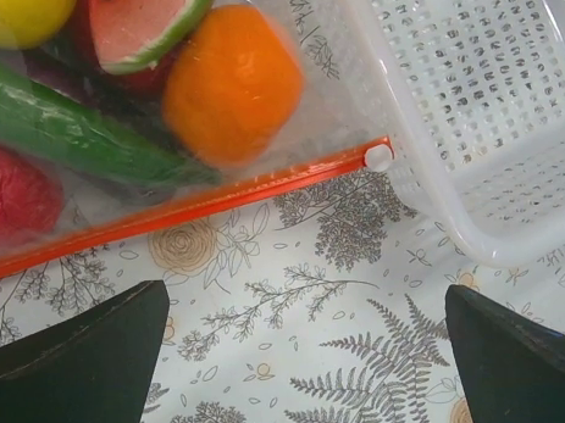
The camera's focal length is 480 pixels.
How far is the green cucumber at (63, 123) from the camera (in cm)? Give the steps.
True size: about 2.7 cm
Edges: (46, 159), (75, 101)
Size in the image = sqrt((75 - 46)^2 + (159 - 101)^2) = 65 px
Depth = focal length * true size / size in the image = 480 * 2.7 / 65 = 19.9 cm
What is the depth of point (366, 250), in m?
0.319
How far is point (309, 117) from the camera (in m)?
0.310
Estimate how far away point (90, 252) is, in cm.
26.6
